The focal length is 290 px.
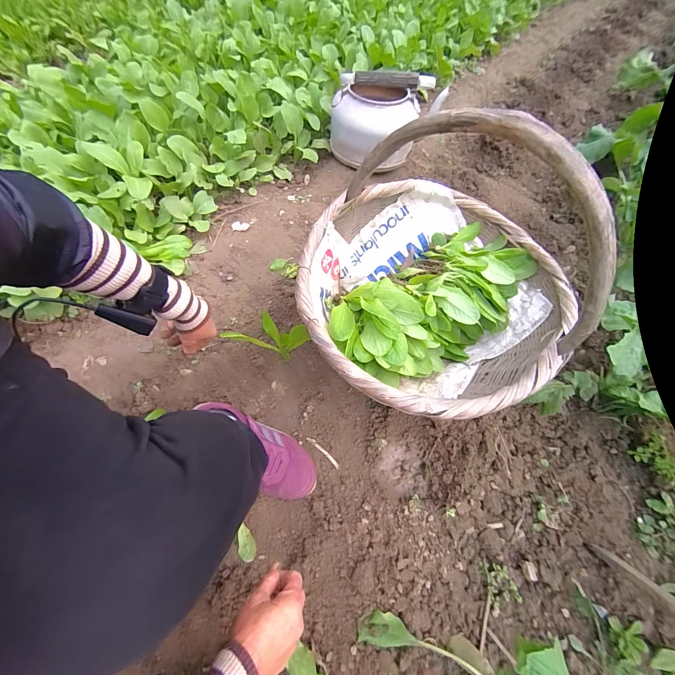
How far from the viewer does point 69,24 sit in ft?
3.343

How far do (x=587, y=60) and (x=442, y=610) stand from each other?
2138 millimetres

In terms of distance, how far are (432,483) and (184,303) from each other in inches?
20.59

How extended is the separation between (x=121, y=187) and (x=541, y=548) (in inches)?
42.82

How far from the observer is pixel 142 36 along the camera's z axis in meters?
0.918

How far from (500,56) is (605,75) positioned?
0.463 metres

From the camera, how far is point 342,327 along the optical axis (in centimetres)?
48.1

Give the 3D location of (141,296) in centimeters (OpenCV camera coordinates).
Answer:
(-24.9, -5.2, 37.0)

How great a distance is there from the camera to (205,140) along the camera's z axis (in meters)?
0.808

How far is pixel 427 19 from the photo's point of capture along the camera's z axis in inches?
47.73

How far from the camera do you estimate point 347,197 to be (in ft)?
1.644

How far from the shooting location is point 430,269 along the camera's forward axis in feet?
1.956

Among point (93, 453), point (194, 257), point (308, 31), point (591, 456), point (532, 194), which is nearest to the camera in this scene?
point (93, 453)

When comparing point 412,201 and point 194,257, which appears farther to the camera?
point 194,257

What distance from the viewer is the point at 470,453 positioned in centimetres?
52.9

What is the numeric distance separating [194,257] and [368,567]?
27.96 inches

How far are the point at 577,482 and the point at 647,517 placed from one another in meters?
0.100

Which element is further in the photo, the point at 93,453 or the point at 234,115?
the point at 234,115

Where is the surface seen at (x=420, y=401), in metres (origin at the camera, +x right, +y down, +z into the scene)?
(0.100, 0.077, 0.352)

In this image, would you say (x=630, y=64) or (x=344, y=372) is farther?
(x=630, y=64)

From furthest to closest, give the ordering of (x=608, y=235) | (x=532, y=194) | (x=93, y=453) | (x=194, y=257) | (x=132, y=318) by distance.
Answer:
(x=532, y=194)
(x=194, y=257)
(x=132, y=318)
(x=608, y=235)
(x=93, y=453)

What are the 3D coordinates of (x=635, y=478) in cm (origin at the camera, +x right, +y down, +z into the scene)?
(55.1, 26.0, 54.1)

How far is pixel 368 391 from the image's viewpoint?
1.190ft
